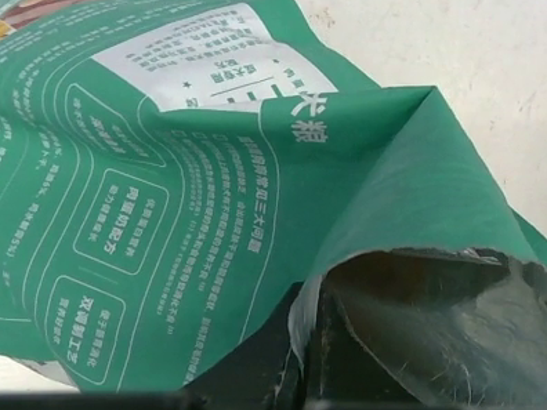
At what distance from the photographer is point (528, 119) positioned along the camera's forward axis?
1.592ft

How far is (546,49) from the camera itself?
0.482 metres

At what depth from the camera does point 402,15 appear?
44.9 cm

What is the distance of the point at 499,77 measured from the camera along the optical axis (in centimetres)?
47.4

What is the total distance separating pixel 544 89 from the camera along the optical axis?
0.486 metres

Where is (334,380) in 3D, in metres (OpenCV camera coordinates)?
(0.009, 0.027, 0.081)

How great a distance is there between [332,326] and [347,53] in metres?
0.368

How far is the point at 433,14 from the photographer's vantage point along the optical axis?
0.455 m

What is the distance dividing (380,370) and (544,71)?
19.15 inches

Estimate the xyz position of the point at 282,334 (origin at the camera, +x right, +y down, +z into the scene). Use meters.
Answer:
(0.002, 0.025, 0.104)

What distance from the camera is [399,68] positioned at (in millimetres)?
453

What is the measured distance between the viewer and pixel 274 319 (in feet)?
0.371

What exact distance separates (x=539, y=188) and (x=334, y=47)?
23.8cm

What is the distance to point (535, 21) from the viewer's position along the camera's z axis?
47.7 cm

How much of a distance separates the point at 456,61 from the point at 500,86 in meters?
0.050

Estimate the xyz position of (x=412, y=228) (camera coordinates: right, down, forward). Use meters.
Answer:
(0.027, 0.005, 0.105)
